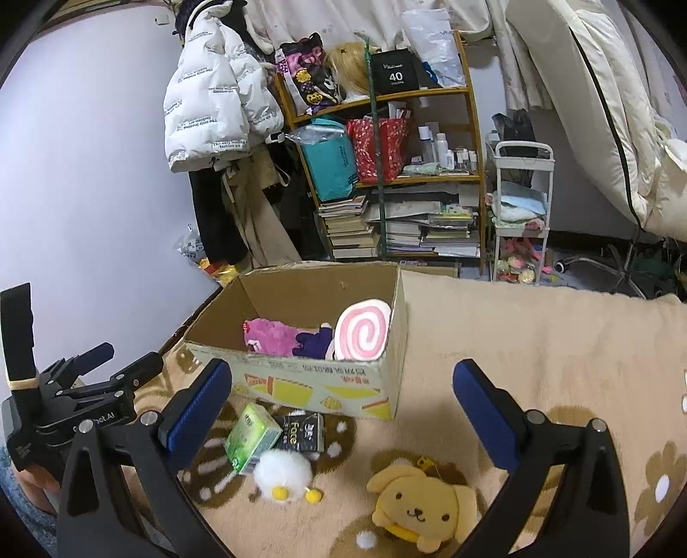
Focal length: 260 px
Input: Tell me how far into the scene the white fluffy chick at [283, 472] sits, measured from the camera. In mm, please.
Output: It's 204mm away.
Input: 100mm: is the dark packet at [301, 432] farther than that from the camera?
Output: Yes
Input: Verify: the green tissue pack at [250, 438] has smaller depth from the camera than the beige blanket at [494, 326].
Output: Yes
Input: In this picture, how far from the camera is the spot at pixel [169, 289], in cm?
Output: It's 109.2cm away.
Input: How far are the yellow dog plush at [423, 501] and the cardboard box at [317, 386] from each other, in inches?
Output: roughly 5.8in
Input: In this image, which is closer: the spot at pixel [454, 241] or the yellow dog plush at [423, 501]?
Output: Closer: the yellow dog plush at [423, 501]
